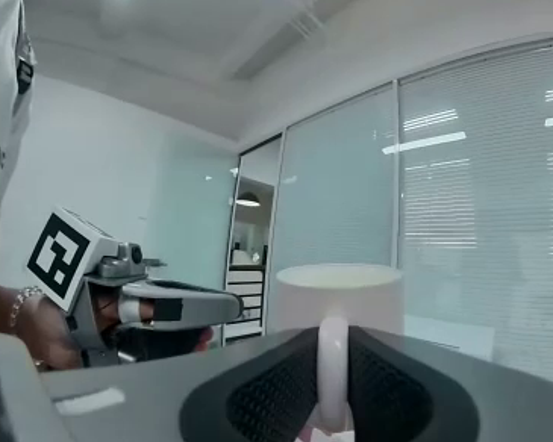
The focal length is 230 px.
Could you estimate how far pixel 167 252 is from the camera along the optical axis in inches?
110.57

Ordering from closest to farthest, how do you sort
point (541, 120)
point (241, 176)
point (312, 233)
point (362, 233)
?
point (541, 120), point (362, 233), point (312, 233), point (241, 176)

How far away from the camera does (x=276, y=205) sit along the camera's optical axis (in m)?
2.224

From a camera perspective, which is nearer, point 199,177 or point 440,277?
point 440,277

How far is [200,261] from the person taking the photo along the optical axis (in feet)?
9.831

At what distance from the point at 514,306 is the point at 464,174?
2.258ft

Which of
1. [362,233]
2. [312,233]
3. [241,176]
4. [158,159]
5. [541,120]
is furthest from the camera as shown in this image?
[241,176]

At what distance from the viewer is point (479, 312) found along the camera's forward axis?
72.8 centimetres

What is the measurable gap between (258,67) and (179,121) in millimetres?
1350

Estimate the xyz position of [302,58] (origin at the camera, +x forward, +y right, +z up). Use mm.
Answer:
(2288, 201, 1848)

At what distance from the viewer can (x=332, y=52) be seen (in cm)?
188.0

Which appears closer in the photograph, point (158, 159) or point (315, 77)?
point (315, 77)

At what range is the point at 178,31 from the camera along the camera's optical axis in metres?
2.556

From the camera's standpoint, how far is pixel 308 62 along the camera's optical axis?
2.178m

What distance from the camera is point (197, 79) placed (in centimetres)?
301.5

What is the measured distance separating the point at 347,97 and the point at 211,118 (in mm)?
2177

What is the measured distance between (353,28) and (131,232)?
10.450ft

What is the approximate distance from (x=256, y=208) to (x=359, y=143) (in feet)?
6.296

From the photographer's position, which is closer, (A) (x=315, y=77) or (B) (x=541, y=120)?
(B) (x=541, y=120)

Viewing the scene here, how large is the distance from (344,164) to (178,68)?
9.456 ft

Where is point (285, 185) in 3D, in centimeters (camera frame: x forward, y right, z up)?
(214.9, 7.9, 33.3)

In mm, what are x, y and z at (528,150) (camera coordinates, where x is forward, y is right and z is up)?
(616, 1121, 341)

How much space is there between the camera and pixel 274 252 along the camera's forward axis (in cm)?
213.9
